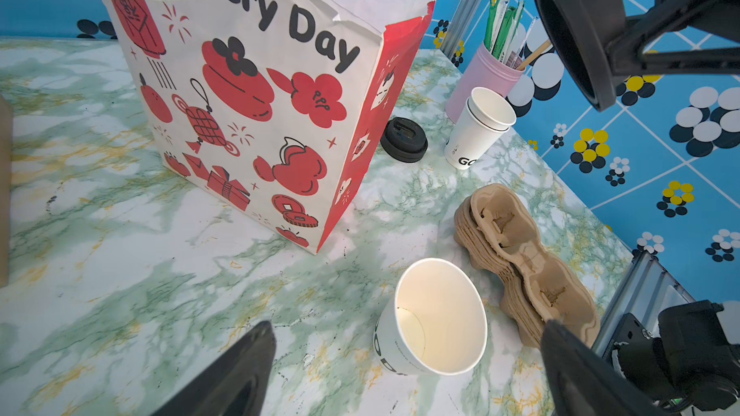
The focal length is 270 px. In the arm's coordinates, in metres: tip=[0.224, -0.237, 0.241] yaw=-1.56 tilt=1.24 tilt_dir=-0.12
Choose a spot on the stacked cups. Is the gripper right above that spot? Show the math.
Stacked cups: pixel (478, 128)
Spot straight below the gripper: (310, 406)
Error right in the image ≈ 0.180 m
Error up in the image ≈ 0.335 m
Image right, in the arm's axes = (cos(yaw), sin(yaw)) = (cos(-1.56), sin(-1.56)) = (0.011, -1.000)
Image up, in the arm's axes = (-sin(yaw), cos(yaw)) = (1.000, 0.011)
Move = error right × image right + error up × image up = 0.180 × (0.011, -1.000) + 0.335 × (1.000, 0.011) = (0.337, -0.176) m
New position = tip + move = (0.224, -0.237) + (0.337, -0.176) = (0.561, -0.413) m
Distance to move = √(0.337² + (-0.176)²) = 0.380 m
Lined up (within 0.02 m)? 0.380 ≥ 0.02, so no
